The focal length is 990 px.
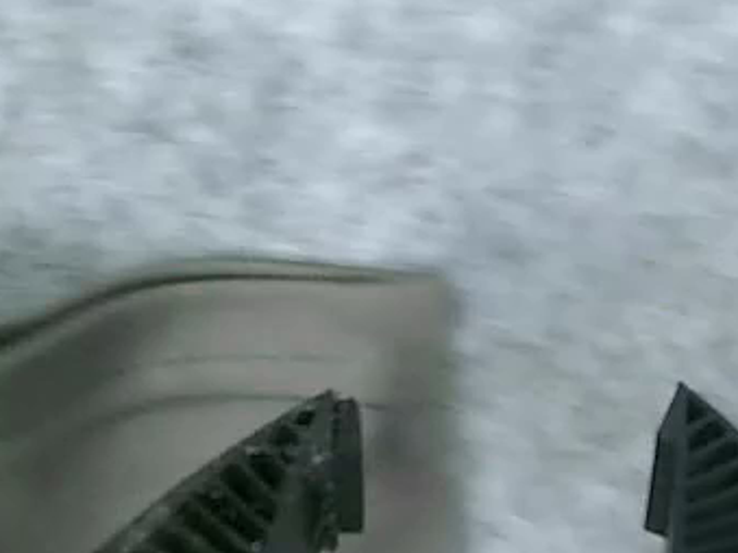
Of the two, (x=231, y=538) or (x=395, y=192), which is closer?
(x=231, y=538)

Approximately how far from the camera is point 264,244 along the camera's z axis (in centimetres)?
14.1

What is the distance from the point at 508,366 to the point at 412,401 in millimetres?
15

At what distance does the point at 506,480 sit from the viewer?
0.151m

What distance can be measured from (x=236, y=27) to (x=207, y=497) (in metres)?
0.063

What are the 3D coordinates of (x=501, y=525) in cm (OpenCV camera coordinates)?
(2.1, 3.9, 15.3)

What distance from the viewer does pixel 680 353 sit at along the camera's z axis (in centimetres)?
15.0

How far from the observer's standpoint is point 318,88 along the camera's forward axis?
13.7 cm

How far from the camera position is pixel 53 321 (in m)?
0.133

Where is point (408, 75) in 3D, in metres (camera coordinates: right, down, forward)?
(0.005, -0.028, 0.137)

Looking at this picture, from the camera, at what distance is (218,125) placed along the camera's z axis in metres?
0.137

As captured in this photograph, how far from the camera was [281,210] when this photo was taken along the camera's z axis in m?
0.140

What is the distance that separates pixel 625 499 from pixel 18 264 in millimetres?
97

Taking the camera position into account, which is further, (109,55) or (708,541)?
(109,55)

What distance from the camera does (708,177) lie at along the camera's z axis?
0.145 metres

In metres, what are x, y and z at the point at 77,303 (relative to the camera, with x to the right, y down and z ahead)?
(-0.039, 0.004, 0.136)

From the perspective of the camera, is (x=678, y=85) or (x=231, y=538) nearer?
(x=231, y=538)

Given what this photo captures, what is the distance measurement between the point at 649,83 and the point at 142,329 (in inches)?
3.14

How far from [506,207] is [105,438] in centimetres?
6.5

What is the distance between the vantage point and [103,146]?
0.136 m

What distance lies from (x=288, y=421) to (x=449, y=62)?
5.4 centimetres
